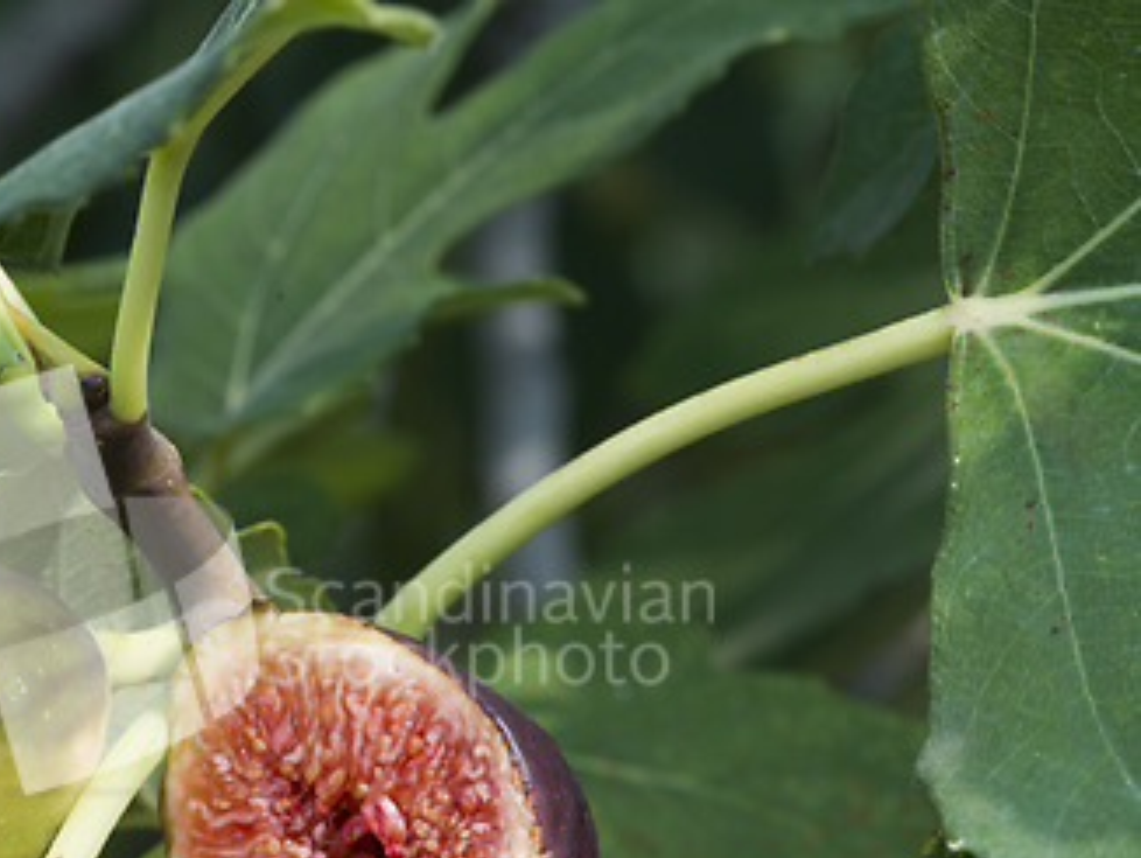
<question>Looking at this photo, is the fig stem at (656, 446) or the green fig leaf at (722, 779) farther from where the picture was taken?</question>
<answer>The green fig leaf.</answer>
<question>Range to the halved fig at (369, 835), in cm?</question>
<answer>Roughly 34.6 cm.</answer>
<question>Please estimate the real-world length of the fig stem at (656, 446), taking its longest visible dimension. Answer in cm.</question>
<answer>Roughly 6.7 cm.</answer>
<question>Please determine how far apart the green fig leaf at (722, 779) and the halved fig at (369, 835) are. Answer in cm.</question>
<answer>Roughly 11.1 cm.</answer>
